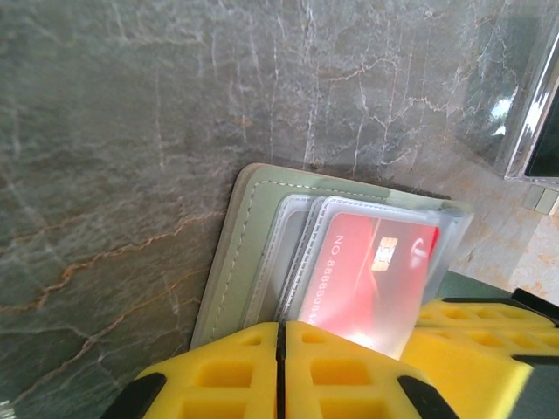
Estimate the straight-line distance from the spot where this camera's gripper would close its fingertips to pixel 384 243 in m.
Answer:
0.041

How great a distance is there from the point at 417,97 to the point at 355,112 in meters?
0.033

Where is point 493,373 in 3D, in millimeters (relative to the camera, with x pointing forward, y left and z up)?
(103, -66, -49)

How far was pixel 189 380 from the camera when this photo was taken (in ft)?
0.206

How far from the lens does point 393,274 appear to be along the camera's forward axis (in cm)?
10.8

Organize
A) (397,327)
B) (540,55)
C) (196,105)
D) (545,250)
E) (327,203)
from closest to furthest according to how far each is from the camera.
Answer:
(196,105) < (327,203) < (397,327) < (540,55) < (545,250)

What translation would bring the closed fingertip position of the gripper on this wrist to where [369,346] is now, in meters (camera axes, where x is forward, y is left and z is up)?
(0.015, -0.029, -0.009)

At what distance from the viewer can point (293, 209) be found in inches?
3.15

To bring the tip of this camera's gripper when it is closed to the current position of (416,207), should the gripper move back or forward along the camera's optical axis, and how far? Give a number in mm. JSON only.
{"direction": "forward", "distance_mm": 18}

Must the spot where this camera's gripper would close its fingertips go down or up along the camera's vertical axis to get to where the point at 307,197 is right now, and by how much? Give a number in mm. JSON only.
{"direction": "up", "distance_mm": 38}

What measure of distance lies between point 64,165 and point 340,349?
6.2 centimetres

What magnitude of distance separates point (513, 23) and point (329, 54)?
0.115m

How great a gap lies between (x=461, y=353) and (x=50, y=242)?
0.118 meters

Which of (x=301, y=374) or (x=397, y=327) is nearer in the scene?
(x=301, y=374)

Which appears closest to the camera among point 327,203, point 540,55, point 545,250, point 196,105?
point 196,105

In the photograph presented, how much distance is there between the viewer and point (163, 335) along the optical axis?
0.075 m

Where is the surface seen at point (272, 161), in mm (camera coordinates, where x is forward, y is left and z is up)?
(77, 1, 11)

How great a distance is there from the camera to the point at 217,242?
7.5 cm

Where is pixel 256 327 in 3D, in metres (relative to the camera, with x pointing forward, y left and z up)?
(0.084, 0.005, -0.029)

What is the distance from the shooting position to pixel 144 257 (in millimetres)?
64

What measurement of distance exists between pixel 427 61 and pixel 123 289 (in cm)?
10.6

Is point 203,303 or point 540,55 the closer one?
point 203,303

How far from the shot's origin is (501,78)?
157mm

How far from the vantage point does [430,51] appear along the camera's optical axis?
0.104m

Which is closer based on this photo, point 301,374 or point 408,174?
point 301,374

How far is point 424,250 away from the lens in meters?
0.116
